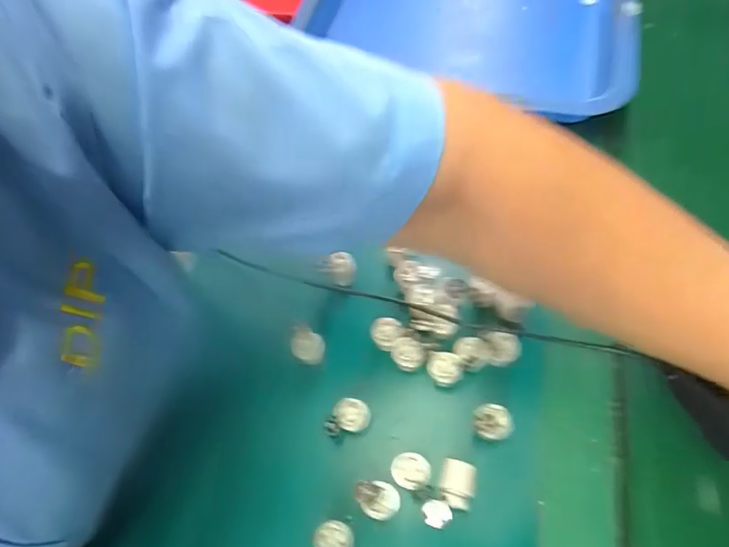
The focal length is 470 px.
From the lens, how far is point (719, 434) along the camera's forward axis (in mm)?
276

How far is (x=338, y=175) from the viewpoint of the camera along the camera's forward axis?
0.194m

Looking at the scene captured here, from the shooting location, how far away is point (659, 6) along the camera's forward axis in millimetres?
524

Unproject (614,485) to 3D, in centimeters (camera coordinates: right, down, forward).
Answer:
(16.3, 13.8, 30.4)

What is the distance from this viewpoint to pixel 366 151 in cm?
19.6

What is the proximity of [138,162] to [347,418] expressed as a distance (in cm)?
21.4

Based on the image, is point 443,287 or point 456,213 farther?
point 443,287

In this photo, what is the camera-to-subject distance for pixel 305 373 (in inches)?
16.09

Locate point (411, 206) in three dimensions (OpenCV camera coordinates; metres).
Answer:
(0.022, -0.032, 0.221)

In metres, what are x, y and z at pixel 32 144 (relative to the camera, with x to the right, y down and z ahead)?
(-0.106, -0.041, 0.148)

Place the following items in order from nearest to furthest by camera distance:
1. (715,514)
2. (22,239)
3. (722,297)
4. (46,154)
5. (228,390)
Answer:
(46,154) → (22,239) → (722,297) → (715,514) → (228,390)

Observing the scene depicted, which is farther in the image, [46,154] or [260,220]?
[260,220]

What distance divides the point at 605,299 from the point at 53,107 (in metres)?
0.238

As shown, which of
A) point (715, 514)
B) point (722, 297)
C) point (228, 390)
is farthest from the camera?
point (228, 390)

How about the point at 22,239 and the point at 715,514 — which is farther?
the point at 715,514

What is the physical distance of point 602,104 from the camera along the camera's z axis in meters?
0.411

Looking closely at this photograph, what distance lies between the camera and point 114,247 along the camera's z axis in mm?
203

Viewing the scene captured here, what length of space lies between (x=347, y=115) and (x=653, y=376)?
11.39 inches

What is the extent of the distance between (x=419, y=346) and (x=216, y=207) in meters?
0.188

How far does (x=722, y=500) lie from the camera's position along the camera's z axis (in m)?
0.301

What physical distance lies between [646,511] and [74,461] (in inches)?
13.66

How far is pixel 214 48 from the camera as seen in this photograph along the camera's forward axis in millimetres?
172

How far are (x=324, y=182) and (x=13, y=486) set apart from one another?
0.601ft
